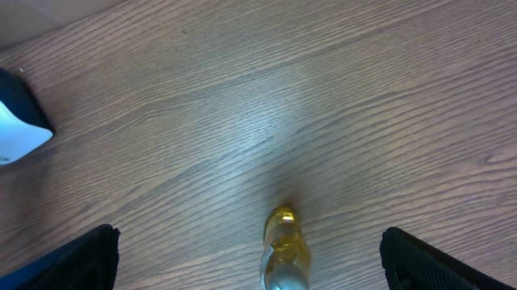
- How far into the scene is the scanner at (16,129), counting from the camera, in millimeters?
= 321
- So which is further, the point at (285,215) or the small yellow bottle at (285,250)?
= point at (285,215)
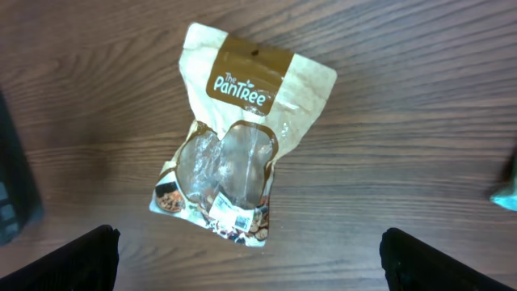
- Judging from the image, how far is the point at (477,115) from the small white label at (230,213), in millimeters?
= 249
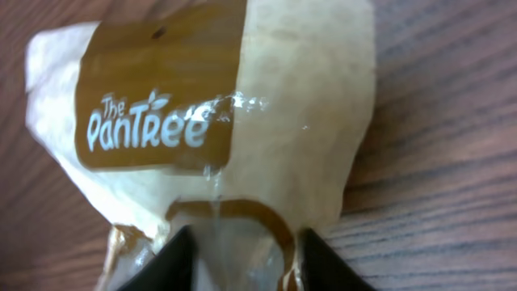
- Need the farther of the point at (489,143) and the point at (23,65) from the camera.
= point at (23,65)
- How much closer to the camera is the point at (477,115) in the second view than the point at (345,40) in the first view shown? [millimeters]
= 122
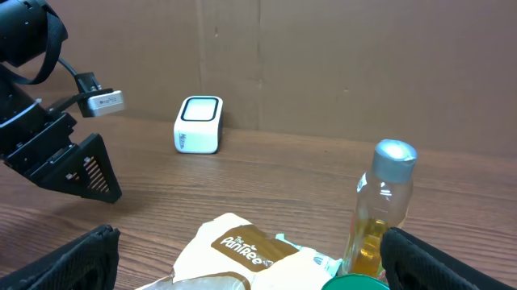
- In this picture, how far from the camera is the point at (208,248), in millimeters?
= 262
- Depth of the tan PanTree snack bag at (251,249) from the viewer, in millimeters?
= 249
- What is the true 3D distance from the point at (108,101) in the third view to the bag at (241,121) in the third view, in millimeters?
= 47
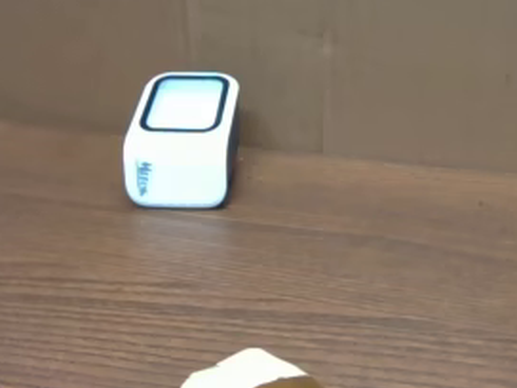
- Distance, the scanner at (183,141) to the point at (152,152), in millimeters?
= 27
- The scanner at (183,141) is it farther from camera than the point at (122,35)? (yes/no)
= No
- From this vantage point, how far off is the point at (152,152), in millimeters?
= 532
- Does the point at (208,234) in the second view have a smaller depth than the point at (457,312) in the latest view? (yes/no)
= Yes
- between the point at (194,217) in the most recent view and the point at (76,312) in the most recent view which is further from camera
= point at (194,217) in the most recent view
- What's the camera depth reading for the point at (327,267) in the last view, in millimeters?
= 457
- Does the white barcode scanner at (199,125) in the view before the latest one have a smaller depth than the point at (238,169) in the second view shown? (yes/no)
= No
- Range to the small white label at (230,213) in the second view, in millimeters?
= 288
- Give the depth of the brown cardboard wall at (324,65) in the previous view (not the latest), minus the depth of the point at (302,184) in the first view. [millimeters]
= 215
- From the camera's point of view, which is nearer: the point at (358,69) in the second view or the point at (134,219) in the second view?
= point at (358,69) in the second view
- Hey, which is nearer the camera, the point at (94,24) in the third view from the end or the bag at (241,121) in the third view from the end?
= bag at (241,121) in the third view from the end
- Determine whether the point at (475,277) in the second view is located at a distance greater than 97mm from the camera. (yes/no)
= No
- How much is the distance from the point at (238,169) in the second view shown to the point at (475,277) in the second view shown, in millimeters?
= 219
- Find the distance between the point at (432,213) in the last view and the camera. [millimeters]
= 526
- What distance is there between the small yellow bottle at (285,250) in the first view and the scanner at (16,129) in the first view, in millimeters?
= 353
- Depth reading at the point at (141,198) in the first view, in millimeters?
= 355
